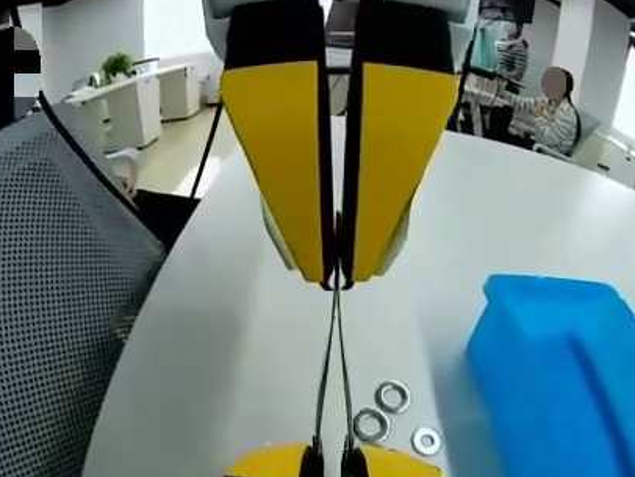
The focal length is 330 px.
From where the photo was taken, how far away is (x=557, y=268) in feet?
0.877

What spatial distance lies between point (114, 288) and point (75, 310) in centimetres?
3.9

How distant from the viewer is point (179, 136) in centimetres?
309.0

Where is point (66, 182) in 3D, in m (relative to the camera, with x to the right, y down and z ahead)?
(-0.174, -0.048, 0.181)

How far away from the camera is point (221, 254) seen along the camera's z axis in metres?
0.256

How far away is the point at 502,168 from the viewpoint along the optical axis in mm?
499

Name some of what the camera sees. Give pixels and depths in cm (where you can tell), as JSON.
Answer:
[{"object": "tweezers", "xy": [344, 371]}, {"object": "blue container", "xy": [585, 416], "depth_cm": 13.3}]

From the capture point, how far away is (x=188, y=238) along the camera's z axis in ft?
0.900

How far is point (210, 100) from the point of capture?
13.498ft

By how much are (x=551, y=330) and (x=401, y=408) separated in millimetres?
128

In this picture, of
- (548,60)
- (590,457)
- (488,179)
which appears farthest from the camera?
(548,60)

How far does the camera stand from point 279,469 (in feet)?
0.244

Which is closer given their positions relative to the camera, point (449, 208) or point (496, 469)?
point (496, 469)

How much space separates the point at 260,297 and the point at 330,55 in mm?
773

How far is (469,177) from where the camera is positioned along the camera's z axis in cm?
43.5

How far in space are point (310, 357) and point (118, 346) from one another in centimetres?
14.0

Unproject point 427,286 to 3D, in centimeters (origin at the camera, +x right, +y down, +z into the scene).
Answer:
(8.2, 3.4, 23.4)

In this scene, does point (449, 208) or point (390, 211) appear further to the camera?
point (449, 208)
